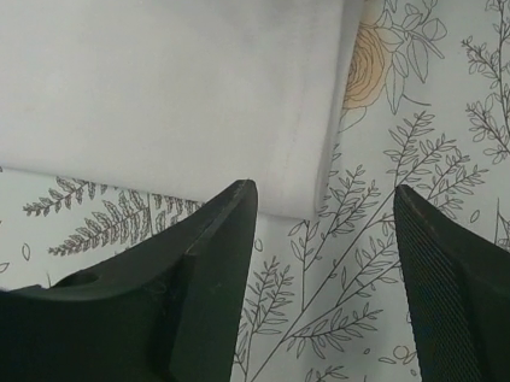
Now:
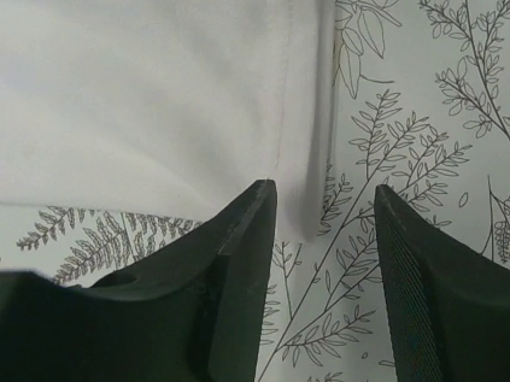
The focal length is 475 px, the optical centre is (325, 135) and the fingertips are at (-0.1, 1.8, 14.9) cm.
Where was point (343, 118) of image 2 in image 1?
[381, 130]
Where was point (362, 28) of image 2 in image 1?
[410, 54]
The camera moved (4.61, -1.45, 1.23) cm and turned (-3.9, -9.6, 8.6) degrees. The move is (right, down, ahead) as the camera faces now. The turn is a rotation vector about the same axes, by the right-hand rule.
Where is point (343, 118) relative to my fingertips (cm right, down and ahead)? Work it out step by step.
Same point in image 1: (381, 130)
Lens distortion: small
Corrected for the turn = (381, 130) rotated by (3.9, 9.6, -8.6) degrees = (460, 82)
Parallax in x = 460 − 343 = 117 px
Pixels from centre = 460 − 325 = 135 px
Depth = (focal length × move right − pixels from centre × move ahead) / parallax = (475 × 4.61 − 135 × 1.23) / 117 = (2189.75 − 166.05) / 117 = 2023.7 / 117 = 17.3 cm
Right of the camera = (x − centre x) × depth / focal length = (343 − 325) × 17.3 / 475 = 0.7 cm
Down from the camera = (y − centre y) × depth / focal length = (118 − 135) × 17.3 / 475 = -0.6 cm
Offset = (right, down, depth) − fingertips = (0.7, -0.6, 17.3) − (-0.1, 1.8, 14.9) = (0.8, -2.4, 2.4) cm
Would the fingertips close on that exact spot? no
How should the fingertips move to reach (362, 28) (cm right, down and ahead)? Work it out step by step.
Same point in image 1: (410, 54)
Lens distortion: small
Corrected for the turn = (410, 54) rotated by (3.9, 9.6, -8.6) degrees = (481, -3)
Parallax in x = 481 − 362 = 119 px
Pixels from centre = 481 − 325 = 156 px
Depth = (focal length × move right − pixels from centre × move ahead) / parallax = (475 × 4.61 − 156 × 1.23) / 119 = (2189.75 − 191.88) / 119 = 1997.87 / 119 = 16.8 cm
Right of the camera = (x − centre x) × depth / focal length = (362 − 325) × 16.8 / 475 = 1.3 cm
Down from the camera = (y − centre y) × depth / focal length = (28 − 135) × 16.8 / 475 = -3.8 cm
Offset = (right, down, depth) − fingertips = (1.3, -3.8, 16.8) − (-0.1, 1.8, 14.9) = (1.4, -5.6, 1.9) cm
Would the fingertips close on that exact spot? no
